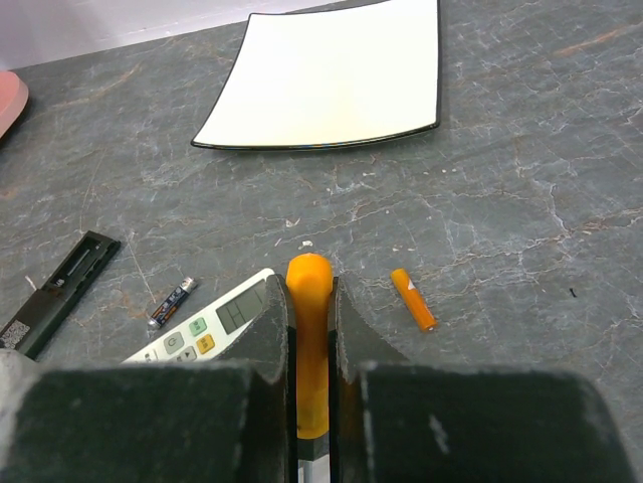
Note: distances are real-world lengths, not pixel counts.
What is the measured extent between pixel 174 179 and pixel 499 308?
29.3cm

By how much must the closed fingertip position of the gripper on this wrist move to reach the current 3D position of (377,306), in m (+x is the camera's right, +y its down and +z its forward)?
(0.039, 0.023, 0.101)

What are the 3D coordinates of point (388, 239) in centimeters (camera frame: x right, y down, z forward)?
(4.8, -0.1, 27.5)

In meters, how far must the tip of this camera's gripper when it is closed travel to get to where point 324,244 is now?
0.138

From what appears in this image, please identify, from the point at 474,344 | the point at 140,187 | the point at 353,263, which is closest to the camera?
the point at 474,344

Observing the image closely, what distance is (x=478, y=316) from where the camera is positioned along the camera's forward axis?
0.760ft

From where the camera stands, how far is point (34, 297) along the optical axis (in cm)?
30.6

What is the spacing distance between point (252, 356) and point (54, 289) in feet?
0.977

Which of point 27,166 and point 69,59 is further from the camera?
point 69,59

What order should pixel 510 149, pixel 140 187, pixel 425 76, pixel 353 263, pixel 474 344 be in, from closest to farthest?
1. pixel 474 344
2. pixel 353 263
3. pixel 510 149
4. pixel 425 76
5. pixel 140 187

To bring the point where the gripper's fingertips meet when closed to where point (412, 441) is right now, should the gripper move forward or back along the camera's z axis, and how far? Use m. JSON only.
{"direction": "back", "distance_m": 0.108}

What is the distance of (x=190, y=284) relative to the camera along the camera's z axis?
286mm

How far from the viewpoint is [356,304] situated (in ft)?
0.833

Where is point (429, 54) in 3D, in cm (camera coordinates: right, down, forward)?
(9.8, -16.8, 35.0)

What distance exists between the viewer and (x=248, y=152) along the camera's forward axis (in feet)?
1.182

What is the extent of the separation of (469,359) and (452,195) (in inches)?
4.64

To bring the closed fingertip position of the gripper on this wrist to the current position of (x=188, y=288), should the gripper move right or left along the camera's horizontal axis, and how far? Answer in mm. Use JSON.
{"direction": "left", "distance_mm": 93}

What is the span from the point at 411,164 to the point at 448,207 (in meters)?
0.051

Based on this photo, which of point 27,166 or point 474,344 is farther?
point 27,166

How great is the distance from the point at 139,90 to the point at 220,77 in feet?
0.361

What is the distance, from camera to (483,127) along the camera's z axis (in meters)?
0.310

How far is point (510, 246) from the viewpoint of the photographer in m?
0.251

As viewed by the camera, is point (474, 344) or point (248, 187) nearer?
point (474, 344)

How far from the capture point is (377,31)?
0.390 metres

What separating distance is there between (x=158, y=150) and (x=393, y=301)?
286 millimetres

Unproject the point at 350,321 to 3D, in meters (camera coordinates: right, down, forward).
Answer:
(0.009, 0.022, 0.111)

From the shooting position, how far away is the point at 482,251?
0.254 metres
